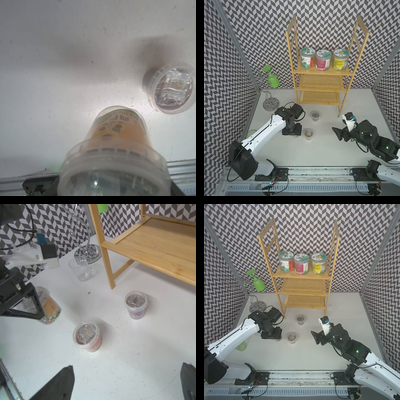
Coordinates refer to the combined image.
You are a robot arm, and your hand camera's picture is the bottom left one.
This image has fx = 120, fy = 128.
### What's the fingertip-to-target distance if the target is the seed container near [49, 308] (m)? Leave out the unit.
0.27

